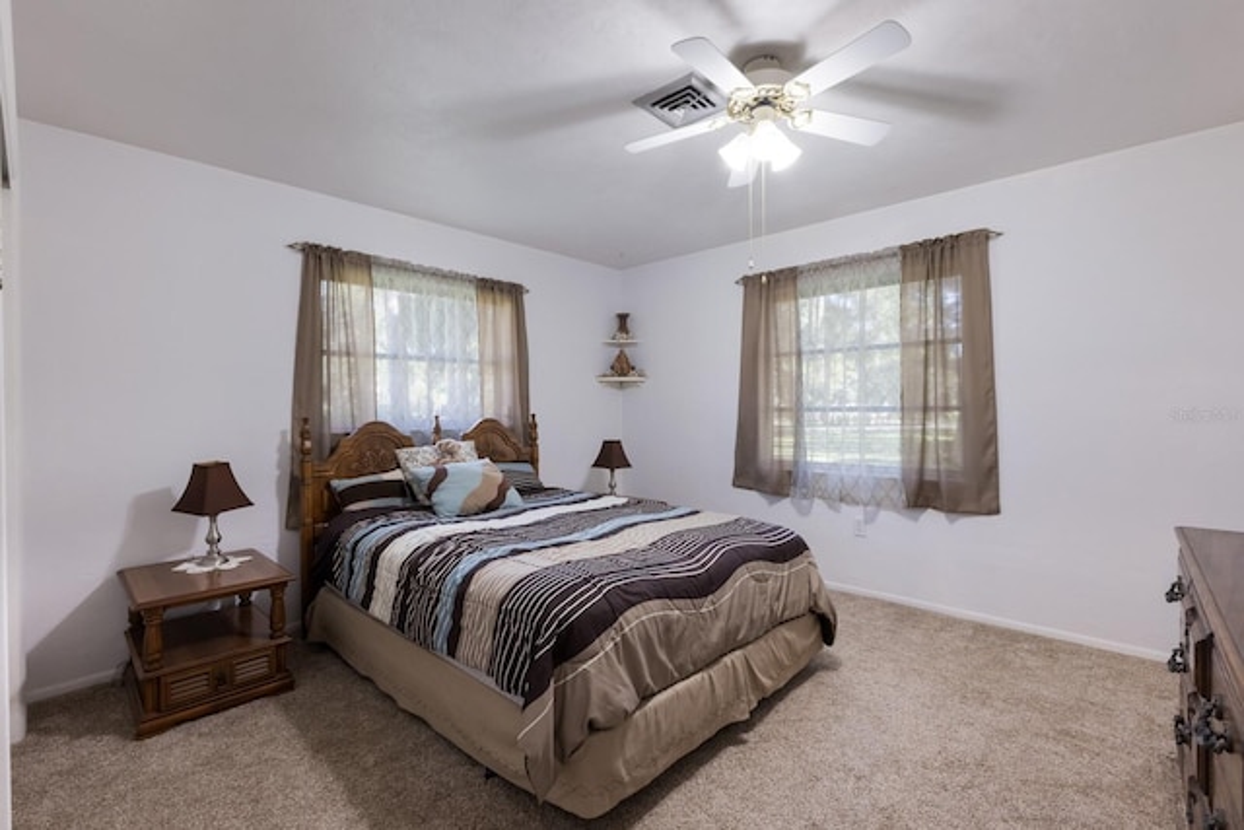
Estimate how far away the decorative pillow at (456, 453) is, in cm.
364.9
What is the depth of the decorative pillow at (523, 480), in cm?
398.6
